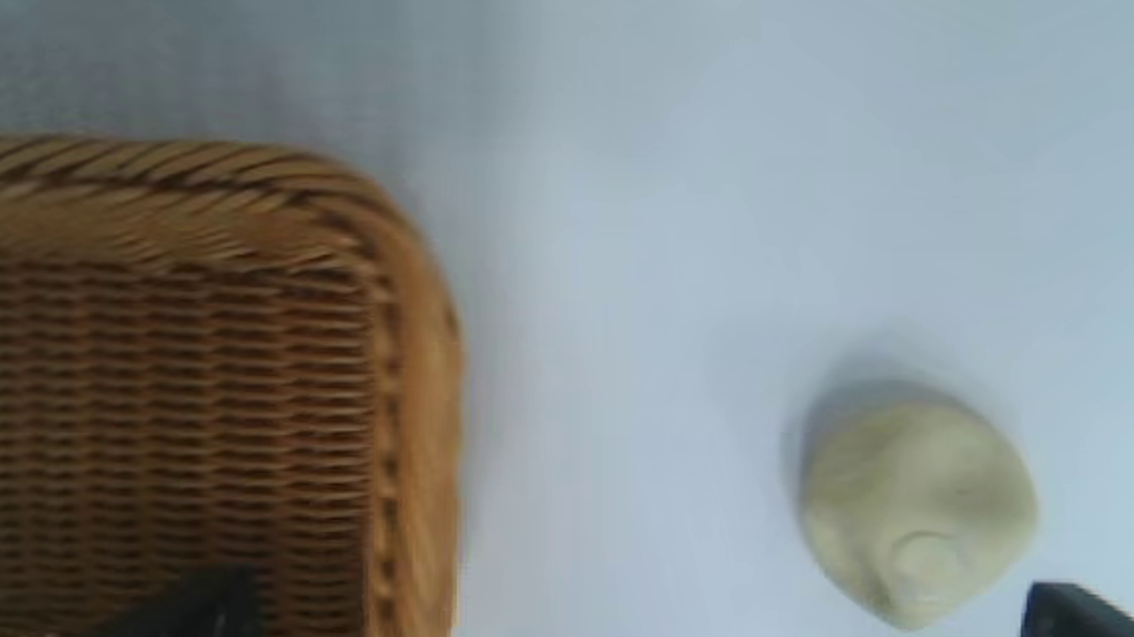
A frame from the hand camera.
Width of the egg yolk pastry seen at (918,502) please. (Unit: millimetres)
61

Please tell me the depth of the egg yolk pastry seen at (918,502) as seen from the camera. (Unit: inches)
10.1

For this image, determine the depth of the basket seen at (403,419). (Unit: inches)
8.6

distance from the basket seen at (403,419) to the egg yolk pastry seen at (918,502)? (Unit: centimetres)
12.8

